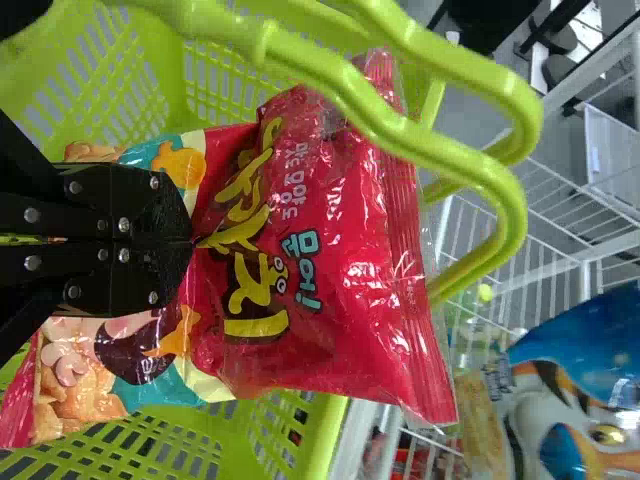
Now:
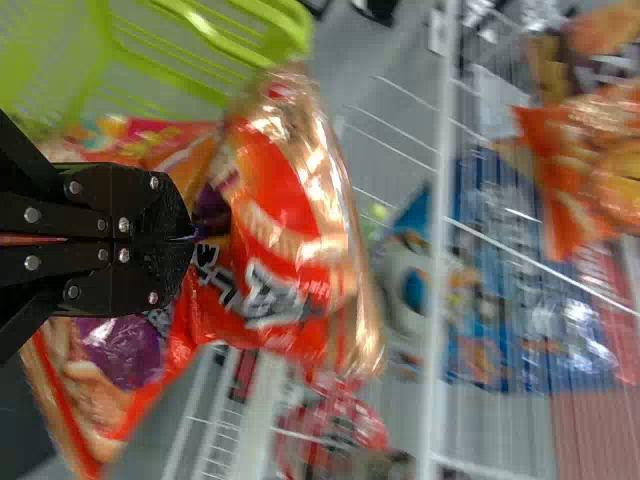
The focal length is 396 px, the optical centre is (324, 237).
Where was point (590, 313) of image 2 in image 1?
out of view
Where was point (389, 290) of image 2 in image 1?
[525, 443]
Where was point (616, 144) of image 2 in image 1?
out of view
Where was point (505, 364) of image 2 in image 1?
out of view
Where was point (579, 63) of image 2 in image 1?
out of view
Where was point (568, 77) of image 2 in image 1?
out of view
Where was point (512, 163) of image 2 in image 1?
out of view
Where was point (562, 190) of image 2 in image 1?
out of view
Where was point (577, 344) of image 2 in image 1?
out of view
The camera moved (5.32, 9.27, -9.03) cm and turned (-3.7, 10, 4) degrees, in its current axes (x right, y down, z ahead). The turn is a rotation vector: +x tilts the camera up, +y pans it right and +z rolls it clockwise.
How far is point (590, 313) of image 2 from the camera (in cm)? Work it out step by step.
In image 1: out of view, so can't triangulate
Estimated depth ≈ 38.4 cm
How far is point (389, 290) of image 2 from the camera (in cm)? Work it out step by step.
In image 1: (525, 443)
Lens distortion: small
Without the rotation = (525, 443) rotated by (3.7, -10, -4) degrees = (452, 388)
Disparity in y = 388 - 290 = 98 px
Pixels from centre = 388 - 237 = 151 px
Depth = (focal length · move down - pixels from centre · move ahead) / disparity = (396 · 9.27 - 151 · (-9.03)) / 98 = (3670.92 - (-1363.53)) / 98 = 5034.45 / 98 = 51.4 cm
